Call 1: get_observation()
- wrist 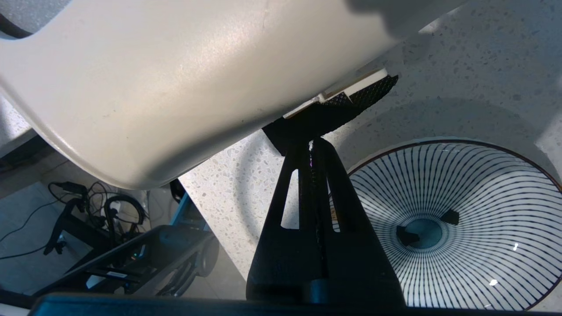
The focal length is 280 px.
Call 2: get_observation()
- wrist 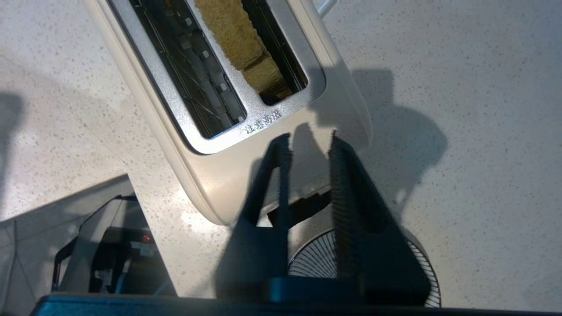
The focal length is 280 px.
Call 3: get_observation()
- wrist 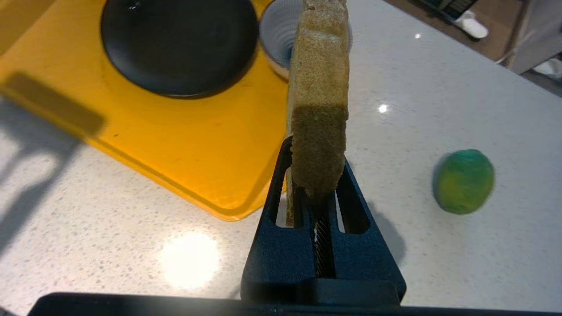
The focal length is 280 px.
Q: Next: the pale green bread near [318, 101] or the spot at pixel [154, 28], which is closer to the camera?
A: The pale green bread near [318, 101]
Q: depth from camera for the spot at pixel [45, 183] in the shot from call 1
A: 1485 millimetres
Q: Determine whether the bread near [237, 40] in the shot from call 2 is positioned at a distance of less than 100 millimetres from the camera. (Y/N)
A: N
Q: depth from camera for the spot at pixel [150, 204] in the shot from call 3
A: 340 millimetres
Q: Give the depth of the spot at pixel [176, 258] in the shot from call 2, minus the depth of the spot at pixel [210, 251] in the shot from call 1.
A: -474 millimetres
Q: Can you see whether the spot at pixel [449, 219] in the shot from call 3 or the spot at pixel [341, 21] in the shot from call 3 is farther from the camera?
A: The spot at pixel [449, 219] in the shot from call 3
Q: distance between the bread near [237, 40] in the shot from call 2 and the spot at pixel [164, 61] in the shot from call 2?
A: 46 millimetres
